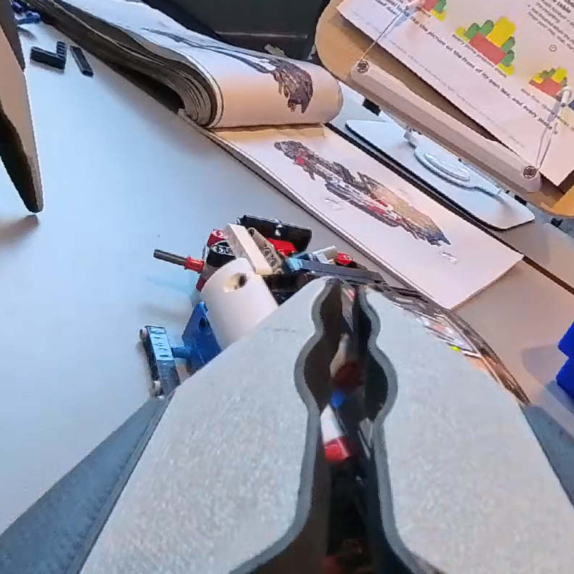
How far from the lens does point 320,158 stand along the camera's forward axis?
52.9 cm

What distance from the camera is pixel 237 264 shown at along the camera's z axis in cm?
24.7

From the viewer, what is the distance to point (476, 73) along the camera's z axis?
0.571 metres

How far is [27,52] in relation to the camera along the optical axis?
0.479m

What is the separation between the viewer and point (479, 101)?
56.4 centimetres

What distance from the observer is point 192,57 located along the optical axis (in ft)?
1.575

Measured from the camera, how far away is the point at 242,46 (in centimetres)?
76.2

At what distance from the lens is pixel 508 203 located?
0.698 meters

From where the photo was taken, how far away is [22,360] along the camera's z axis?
8.90 inches
